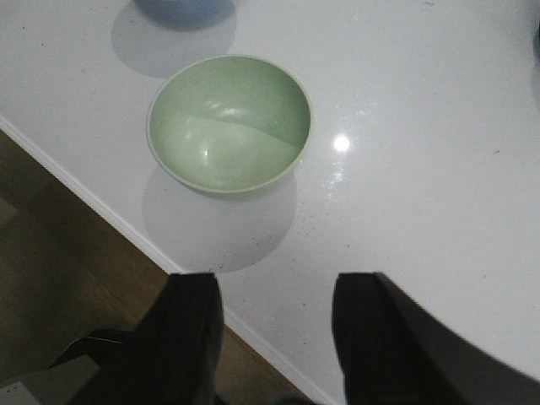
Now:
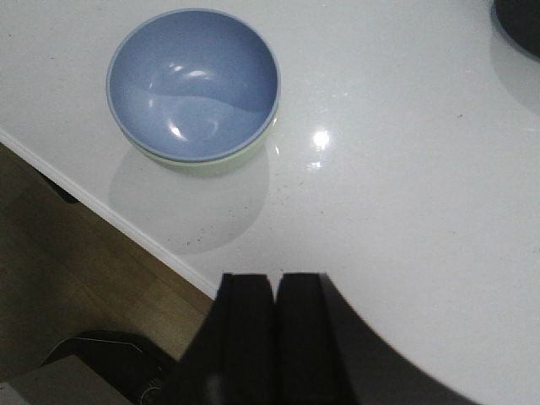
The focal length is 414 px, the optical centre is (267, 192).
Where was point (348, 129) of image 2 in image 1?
[378, 159]
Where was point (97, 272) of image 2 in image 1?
[113, 271]
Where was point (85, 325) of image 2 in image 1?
[99, 323]
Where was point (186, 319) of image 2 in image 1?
hidden
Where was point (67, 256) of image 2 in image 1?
[85, 253]
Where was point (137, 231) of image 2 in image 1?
[159, 254]
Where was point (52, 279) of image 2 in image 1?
[69, 275]
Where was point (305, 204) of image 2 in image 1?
[331, 236]
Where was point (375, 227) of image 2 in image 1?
[403, 265]
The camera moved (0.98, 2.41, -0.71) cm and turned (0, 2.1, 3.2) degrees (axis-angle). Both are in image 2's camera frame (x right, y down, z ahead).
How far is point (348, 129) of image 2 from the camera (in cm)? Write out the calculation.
Match in image 1: (378, 159)
Lens distortion: small
With the camera's turn undone = (378, 159) rotated by (0, -2.1, -3.2) degrees = (360, 154)
Parallax in y = 154 − 129 = 25 px
Pixels from centre = 154 − 192 = -38 px
Depth = (focal length × move down − pixels from centre × move ahead) ÷ parallax = (414 × 2.41 − (-38) × (-0.71)) ÷ 25 = (997.74 − 26.98) ÷ 25 = 970.76 ÷ 25 = 38.8 cm
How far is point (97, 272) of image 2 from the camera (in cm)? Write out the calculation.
Match in image 1: (113, 271)
Lens distortion: small
With the camera's turn undone = (113, 271) rotated by (0, -2.1, -3.2) degrees = (100, 281)
Parallax in y = 281 − 272 = 9 px, too small to triangulate
Depth by eye ≈ 110.8 cm
